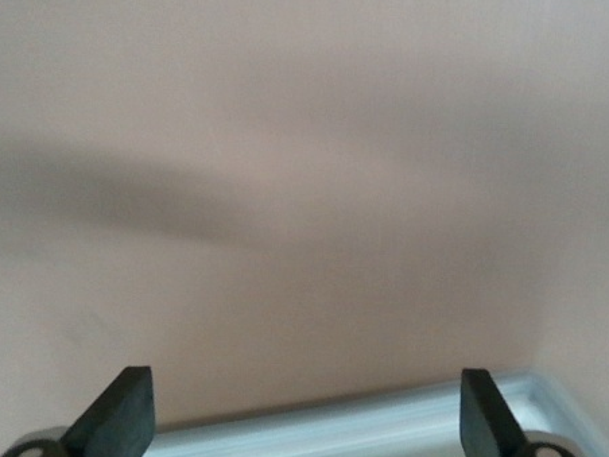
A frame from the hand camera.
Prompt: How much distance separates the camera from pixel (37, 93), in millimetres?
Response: ~212 millimetres

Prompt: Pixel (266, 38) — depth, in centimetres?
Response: ~21.4 centimetres

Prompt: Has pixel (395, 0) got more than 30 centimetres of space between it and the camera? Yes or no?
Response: No

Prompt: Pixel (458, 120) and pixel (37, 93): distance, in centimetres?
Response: ~18.4 centimetres

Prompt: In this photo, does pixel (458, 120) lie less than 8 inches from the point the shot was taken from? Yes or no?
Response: No

